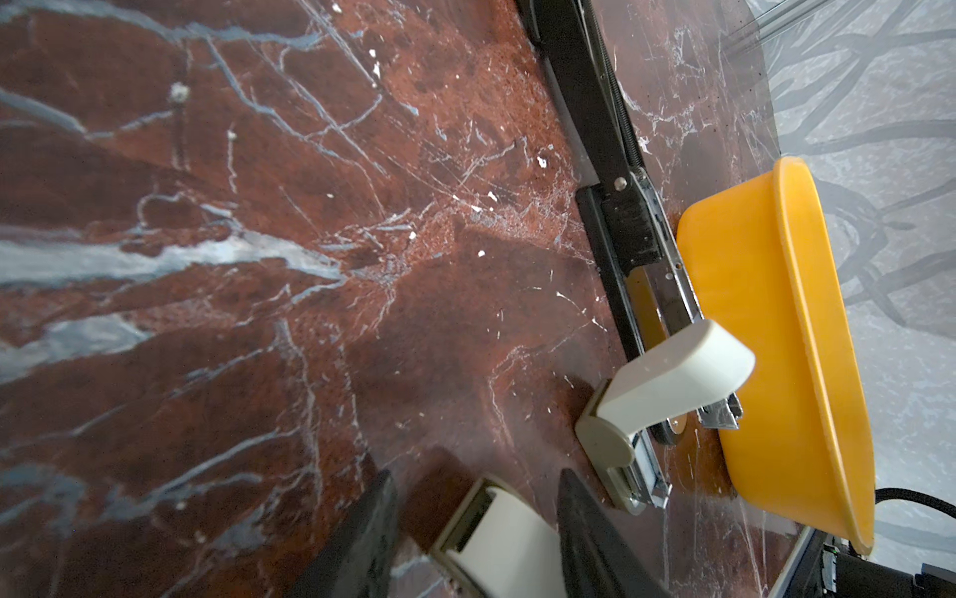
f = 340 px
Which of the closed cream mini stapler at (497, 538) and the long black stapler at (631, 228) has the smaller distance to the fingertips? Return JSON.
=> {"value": "closed cream mini stapler"}
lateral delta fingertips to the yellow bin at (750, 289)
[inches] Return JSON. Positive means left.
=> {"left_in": -6.9}
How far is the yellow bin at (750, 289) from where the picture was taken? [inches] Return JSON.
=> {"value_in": 8.3}
